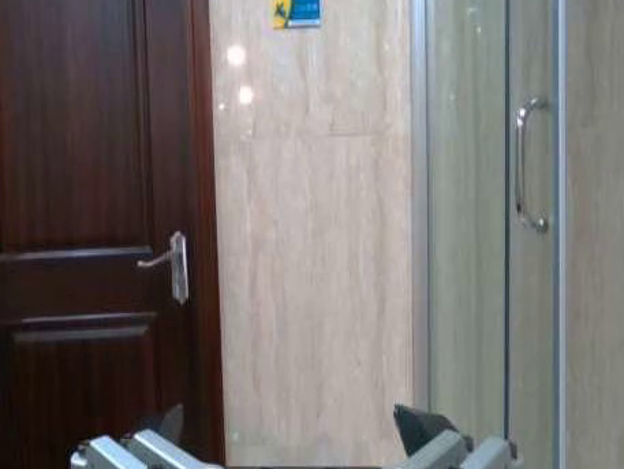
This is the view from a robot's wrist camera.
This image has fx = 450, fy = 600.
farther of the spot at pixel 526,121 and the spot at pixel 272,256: spot at pixel 272,256
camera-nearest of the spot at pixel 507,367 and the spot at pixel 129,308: spot at pixel 507,367
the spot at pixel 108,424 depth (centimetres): 116.5
